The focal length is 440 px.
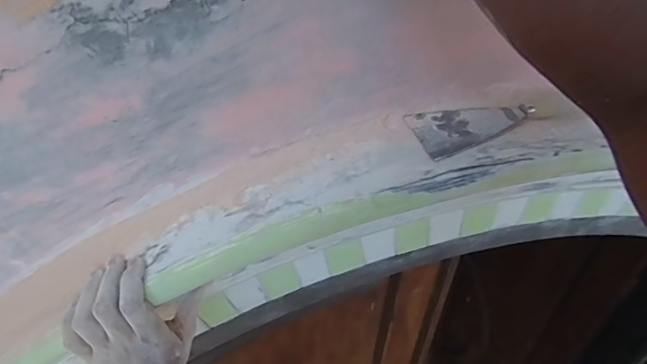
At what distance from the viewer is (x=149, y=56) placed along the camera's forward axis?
14.24 inches

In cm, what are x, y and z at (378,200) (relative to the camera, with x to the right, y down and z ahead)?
(5.1, 1.7, 40.9)

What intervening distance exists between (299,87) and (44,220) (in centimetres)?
27.9

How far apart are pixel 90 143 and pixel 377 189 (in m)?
0.264

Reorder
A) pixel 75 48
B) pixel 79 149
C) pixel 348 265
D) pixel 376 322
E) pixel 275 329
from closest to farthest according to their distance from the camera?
pixel 75 48 < pixel 79 149 < pixel 348 265 < pixel 275 329 < pixel 376 322

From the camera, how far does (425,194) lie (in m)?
0.415

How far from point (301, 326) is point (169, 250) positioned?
0.476 metres

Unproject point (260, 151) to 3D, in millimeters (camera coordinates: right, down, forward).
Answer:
(-64, -32, 449)

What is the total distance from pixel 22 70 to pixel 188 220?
0.183 metres

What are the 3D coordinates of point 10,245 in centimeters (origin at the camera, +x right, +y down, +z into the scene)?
(-30.9, 6.3, 43.1)

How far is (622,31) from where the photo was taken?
0.260 m

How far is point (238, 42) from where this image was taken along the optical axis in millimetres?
378

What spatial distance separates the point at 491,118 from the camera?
1.519ft

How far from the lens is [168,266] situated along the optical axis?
39.7cm

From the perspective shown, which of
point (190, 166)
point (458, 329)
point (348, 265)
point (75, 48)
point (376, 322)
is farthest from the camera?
point (458, 329)

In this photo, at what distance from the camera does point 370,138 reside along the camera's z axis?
0.453 meters

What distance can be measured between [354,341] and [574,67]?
77.2 cm

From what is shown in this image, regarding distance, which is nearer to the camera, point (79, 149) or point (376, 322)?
point (79, 149)

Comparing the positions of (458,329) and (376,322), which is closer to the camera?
(376,322)

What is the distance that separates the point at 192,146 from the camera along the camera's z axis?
1.396ft

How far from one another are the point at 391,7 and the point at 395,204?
0.184 m

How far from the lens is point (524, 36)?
0.957 feet

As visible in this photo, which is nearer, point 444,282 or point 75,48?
point 75,48
